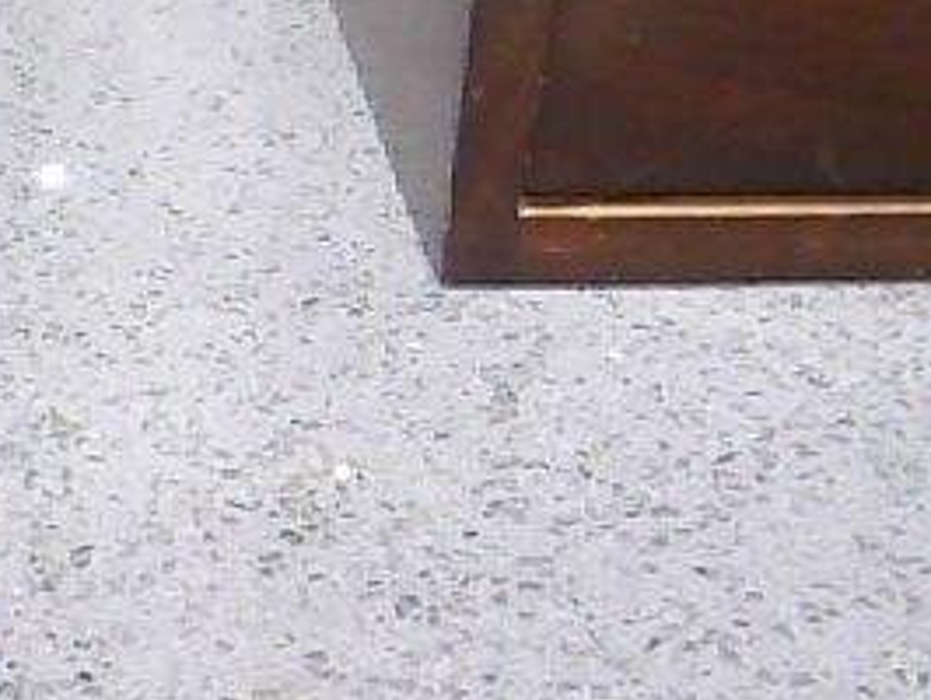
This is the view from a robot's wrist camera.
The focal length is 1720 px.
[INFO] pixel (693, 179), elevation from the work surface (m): 0.016
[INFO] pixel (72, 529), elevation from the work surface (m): 0.000
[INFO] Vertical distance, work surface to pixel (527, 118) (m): 0.027
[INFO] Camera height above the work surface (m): 0.143
